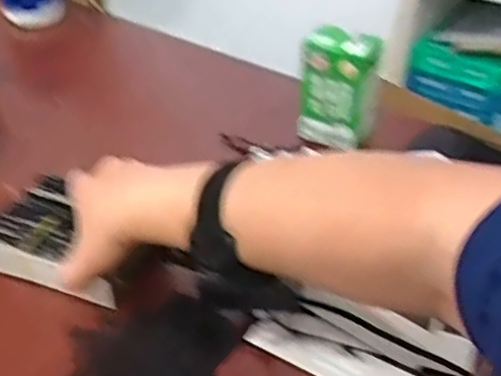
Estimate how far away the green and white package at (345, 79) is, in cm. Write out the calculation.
Opposite edges: (344, 29), (328, 149)
Physical size ~ 11.6 cm
Apparent size = sqrt((344 - 328)**2 + (149 - 29)**2) = 121 px
Focal length ~ 650 px
Depth = focal length * physical size / apparent size = 650 * 11.6 / 121 = 62.3 cm
